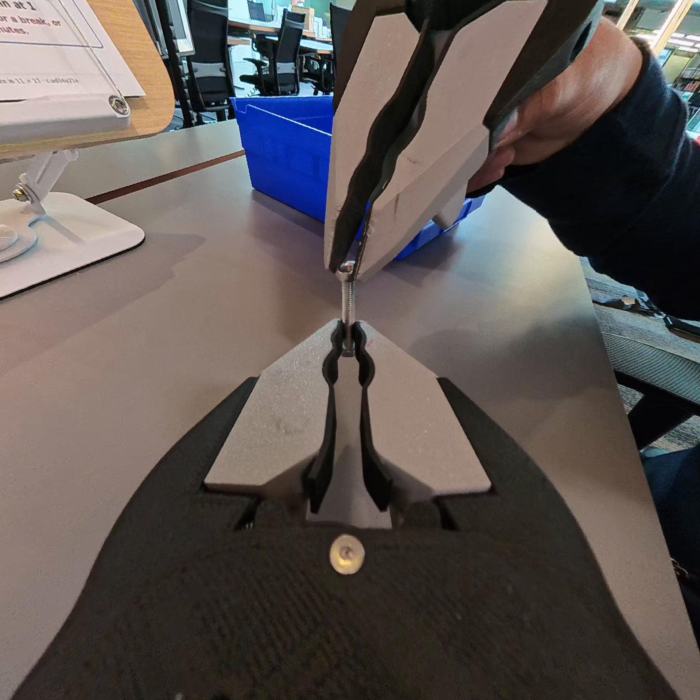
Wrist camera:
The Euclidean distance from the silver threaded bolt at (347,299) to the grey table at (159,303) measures 205mm.
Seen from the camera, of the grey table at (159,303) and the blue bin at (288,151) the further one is the blue bin.
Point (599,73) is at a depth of 131mm.
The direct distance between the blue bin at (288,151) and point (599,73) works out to 314mm.
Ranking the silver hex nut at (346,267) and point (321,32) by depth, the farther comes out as point (321,32).
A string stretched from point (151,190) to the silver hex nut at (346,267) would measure 418mm.
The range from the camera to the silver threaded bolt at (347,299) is 128mm.
